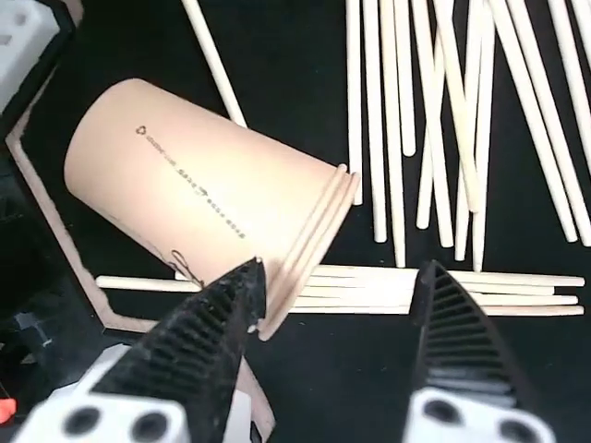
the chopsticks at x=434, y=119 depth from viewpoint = 7.6 in
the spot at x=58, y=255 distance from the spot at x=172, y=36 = 4.6 in
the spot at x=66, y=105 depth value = 7.4 in
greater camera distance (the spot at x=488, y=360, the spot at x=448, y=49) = The spot at x=448, y=49
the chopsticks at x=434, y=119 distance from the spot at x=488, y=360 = 5.2 in
